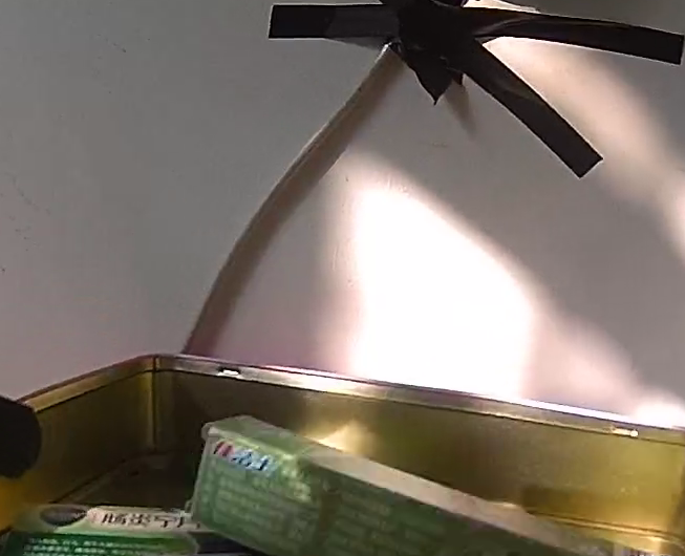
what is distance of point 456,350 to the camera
The camera is 444mm from point 456,350.
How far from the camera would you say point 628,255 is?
It's roughly 441mm from the lens.
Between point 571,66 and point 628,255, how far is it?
It comes to 117mm.
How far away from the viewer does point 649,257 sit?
It's roughly 442mm from the lens.
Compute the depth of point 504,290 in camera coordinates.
Looks like 439mm.
